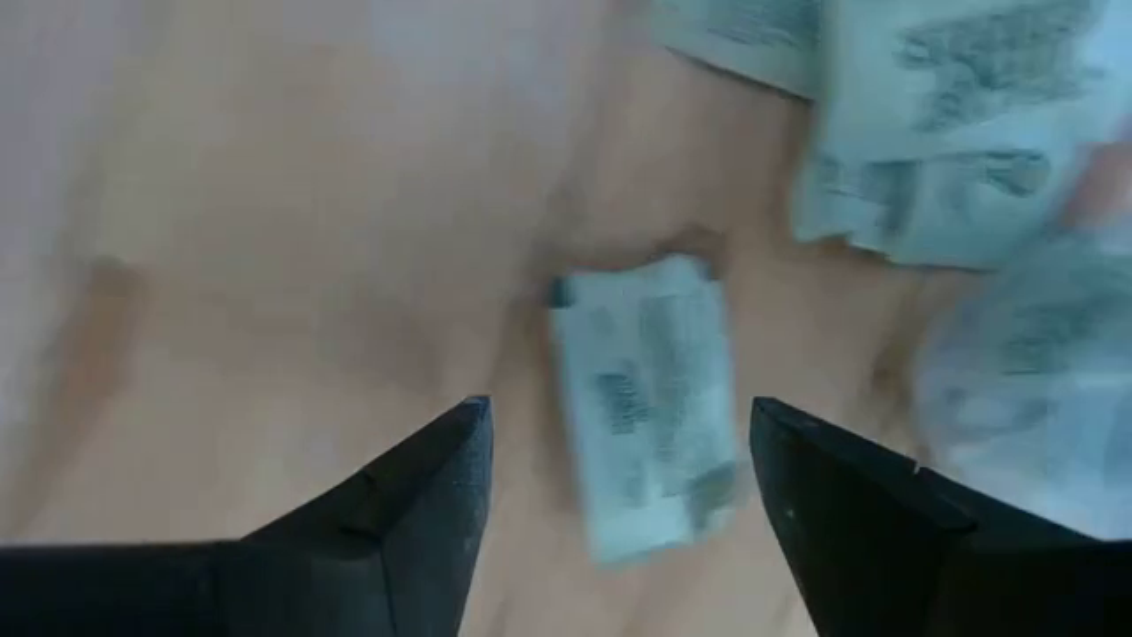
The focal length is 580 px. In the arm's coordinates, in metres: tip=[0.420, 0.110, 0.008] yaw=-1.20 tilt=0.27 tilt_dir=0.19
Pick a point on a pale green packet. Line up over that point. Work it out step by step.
Pale green packet: at (639, 321)
Where the gripper would land: (622, 404)
Error right in the picture ≈ 0.004 m
Error up in the picture ≈ 0.018 m
Picture right, in the arm's axes = (cos(yaw), sin(yaw)) = (cos(-1.20), sin(-1.20)) = (0.362, -0.932)
Picture up, in the arm's axes = (-sin(yaw), cos(yaw)) = (0.932, 0.362)
Move = error right × picture right + error up × picture up = 0.004 × (0.362, -0.932) + 0.018 × (0.932, 0.362) = (0.018, 0.003) m
Target = tip + move = (0.420, 0.110) + (0.018, 0.003) = (0.438, 0.113) m
Length of the move = √(0.018² + 0.003²) = 0.018 m
Already lined up (within 0.02 m)? 0.018 < 0.02, so yes
